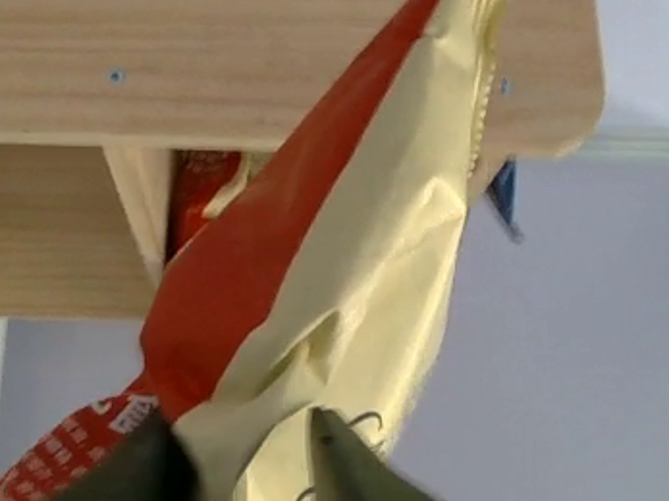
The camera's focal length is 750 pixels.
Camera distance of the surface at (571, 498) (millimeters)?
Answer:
914 mm.
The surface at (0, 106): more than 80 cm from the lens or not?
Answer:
No.
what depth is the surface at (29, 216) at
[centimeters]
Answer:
78.3 cm.
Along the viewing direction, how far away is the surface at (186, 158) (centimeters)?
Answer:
66.9 cm.
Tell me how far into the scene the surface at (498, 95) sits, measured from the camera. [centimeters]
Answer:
43.7 cm.
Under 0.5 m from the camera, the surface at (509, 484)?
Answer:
No.
